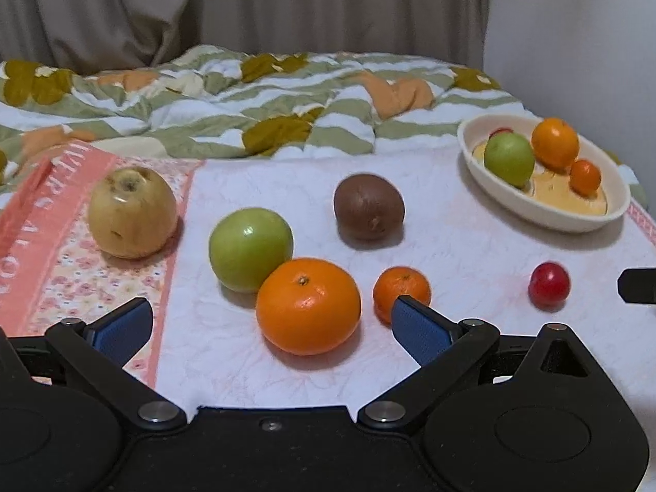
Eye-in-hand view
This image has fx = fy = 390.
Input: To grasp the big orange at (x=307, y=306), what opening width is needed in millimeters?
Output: 57 millimetres.
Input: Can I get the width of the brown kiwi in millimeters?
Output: 52 millimetres.
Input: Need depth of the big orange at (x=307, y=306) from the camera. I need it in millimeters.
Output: 194 millimetres.
